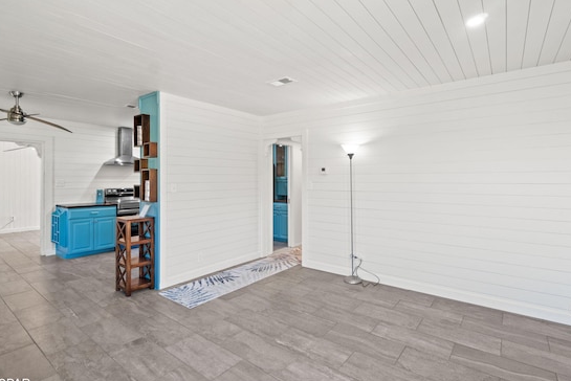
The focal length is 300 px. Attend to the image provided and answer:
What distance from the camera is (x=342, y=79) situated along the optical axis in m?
3.45

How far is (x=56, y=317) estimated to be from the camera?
3258 millimetres

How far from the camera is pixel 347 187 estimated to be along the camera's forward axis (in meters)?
4.52

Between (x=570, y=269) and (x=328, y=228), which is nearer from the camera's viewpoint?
(x=570, y=269)

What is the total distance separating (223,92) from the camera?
400 cm

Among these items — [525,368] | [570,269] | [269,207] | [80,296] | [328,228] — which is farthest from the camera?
[269,207]

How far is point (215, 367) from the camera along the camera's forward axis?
2413mm

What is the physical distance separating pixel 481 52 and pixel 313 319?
3.13 m

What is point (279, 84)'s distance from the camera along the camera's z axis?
361 centimetres

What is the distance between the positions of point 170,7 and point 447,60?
259 centimetres

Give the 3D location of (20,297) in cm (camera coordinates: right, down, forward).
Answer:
(-328, 132, 380)

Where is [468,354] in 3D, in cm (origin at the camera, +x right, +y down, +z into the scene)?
(157, 140, 257)

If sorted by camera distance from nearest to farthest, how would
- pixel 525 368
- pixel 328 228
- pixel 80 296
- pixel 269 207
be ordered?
pixel 525 368 < pixel 80 296 < pixel 328 228 < pixel 269 207

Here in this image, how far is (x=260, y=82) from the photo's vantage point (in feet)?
11.6

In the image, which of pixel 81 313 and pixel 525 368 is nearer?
pixel 525 368

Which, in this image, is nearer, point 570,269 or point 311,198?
point 570,269

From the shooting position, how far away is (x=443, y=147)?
3.68 meters

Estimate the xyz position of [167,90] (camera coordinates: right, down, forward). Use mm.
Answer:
(-1559, -1326, 3918)

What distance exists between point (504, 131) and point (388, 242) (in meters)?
1.94

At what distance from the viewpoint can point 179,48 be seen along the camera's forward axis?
265 centimetres

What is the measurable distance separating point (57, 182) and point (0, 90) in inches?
100

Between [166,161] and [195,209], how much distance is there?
33.0 inches

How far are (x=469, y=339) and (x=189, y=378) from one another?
8.17ft
